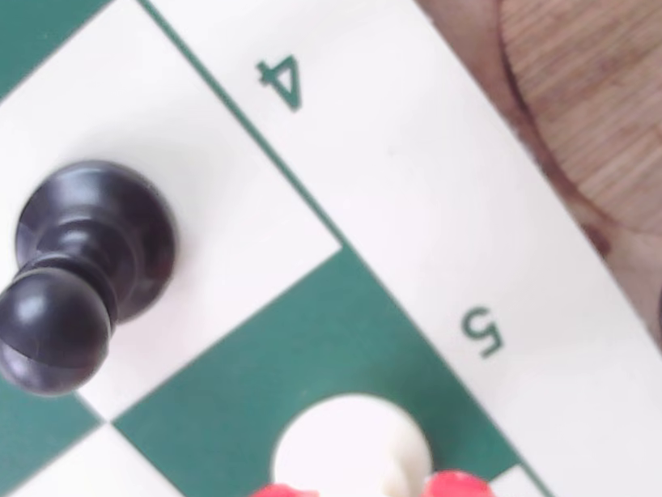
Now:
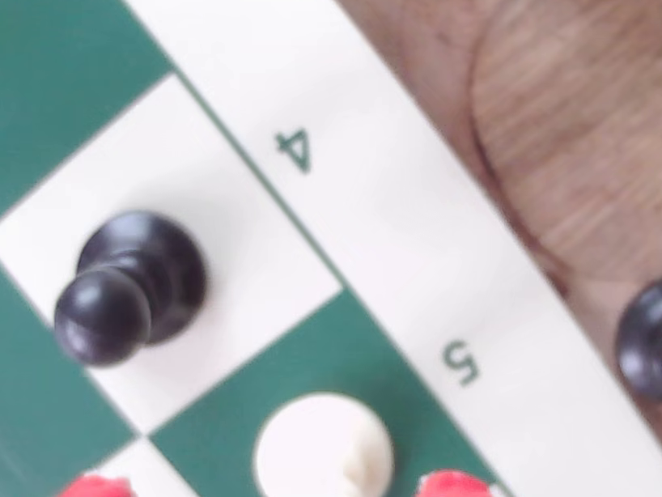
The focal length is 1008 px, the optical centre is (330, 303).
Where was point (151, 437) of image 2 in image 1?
[116, 423]
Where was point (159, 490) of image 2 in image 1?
[128, 481]
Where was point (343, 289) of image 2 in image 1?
[342, 248]
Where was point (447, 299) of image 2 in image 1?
[469, 259]
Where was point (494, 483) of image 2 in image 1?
[515, 467]
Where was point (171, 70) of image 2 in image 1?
out of view
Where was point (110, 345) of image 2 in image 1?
[64, 360]
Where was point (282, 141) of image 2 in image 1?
[266, 71]
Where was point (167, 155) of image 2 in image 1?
[122, 92]
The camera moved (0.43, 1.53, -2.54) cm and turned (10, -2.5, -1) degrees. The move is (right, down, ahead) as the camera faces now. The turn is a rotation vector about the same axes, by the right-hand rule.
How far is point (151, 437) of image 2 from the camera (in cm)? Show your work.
Match in image 1: (116, 423)
Lens distortion: small
Corrected for the turn = (116, 423) rotated by (-10, 2.5, 1) degrees = (151, 602)
Parallax in y = 602 − 437 = 165 px
Pixels from centre = 602 − 303 = 299 px
Depth = (focal length × move down − pixels from centre × move ahead) / parallax = (1008 × 1.53 − 299 × (-2.54)) / 165 = (1542.24 − (-759.46)) / 165 = 2301.7 / 165 = 13.9 cm
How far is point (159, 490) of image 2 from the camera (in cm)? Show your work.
Match in image 1: (128, 481)
Lens distortion: too large to triangulate
Estimated depth ≈ 14.2 cm
